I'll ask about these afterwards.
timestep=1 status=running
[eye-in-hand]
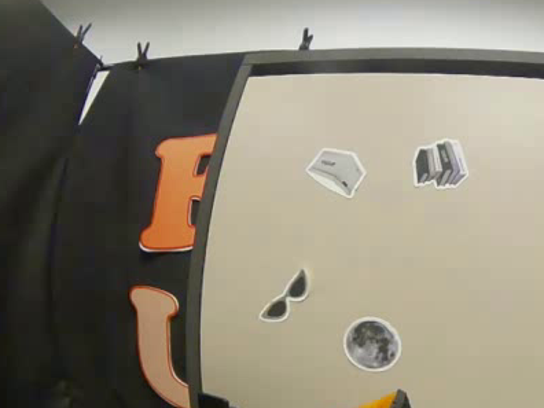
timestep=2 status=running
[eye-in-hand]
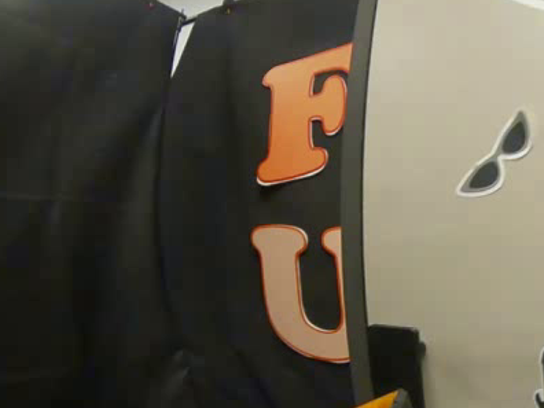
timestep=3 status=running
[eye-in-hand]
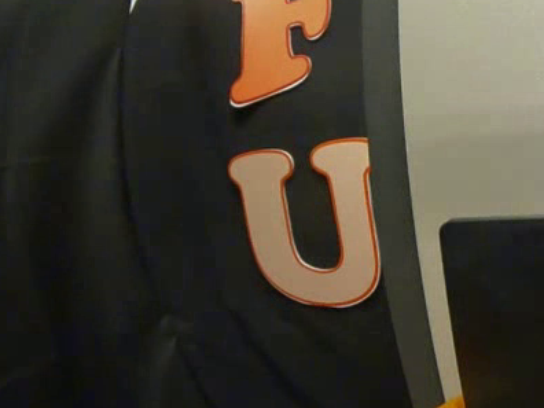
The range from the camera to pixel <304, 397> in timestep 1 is 34.4cm.
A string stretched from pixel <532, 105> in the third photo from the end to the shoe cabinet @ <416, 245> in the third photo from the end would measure 16.7cm.
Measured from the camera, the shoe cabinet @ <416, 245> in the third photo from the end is 33.2cm away.
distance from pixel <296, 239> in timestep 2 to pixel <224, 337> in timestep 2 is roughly 26.4cm
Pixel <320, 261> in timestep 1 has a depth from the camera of 36.6cm.
